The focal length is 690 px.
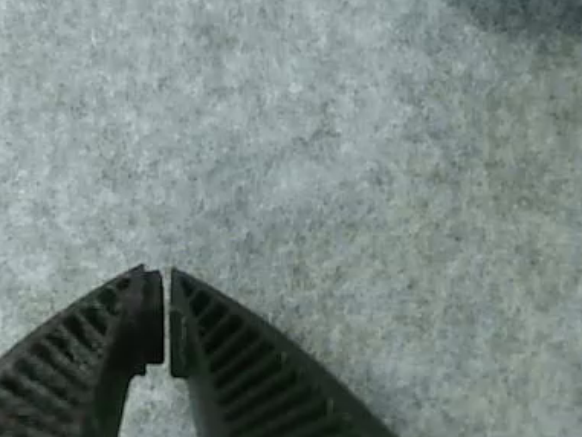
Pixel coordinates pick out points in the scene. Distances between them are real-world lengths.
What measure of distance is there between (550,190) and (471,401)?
0.146ft

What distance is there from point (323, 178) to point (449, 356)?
43mm

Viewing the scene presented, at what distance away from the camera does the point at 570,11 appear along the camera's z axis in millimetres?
148

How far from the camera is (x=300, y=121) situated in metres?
0.140

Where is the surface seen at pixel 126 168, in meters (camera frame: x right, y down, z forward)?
(-0.033, -0.010, 0.135)

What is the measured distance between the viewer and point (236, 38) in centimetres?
13.9

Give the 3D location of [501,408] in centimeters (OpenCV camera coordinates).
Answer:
(4.0, 3.7, 14.2)

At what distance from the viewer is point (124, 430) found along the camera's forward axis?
13.3 cm

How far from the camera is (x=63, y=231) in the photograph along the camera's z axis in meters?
0.133

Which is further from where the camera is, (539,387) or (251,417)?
(539,387)

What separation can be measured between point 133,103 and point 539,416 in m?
0.100

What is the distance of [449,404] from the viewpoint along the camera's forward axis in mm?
141

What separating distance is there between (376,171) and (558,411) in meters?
0.058

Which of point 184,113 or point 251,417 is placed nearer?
point 251,417

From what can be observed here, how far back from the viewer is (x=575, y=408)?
14.4 cm

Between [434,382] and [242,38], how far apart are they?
7.8 centimetres

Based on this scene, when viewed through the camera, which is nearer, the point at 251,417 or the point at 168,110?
the point at 251,417

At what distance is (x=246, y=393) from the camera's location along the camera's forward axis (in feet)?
0.331

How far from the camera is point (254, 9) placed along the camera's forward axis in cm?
14.0

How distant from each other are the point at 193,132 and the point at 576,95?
7.7 cm

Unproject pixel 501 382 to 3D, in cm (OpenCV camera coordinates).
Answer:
(4.0, 3.2, 14.3)
